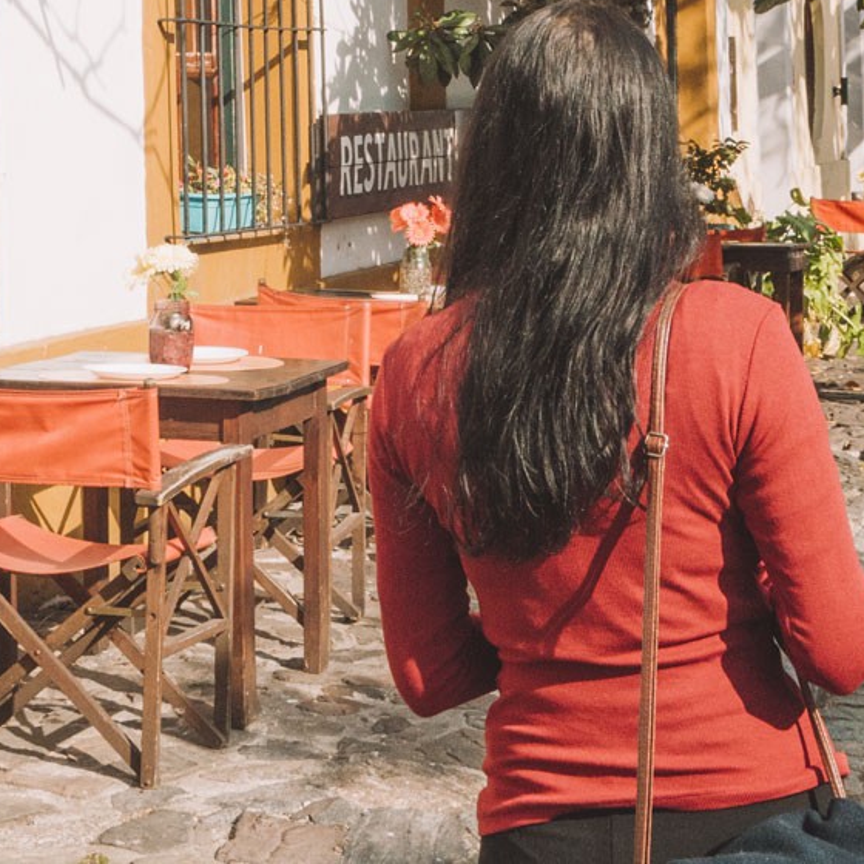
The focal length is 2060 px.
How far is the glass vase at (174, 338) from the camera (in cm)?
640.6
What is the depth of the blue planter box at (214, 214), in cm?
875.0
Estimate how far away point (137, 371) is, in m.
6.309
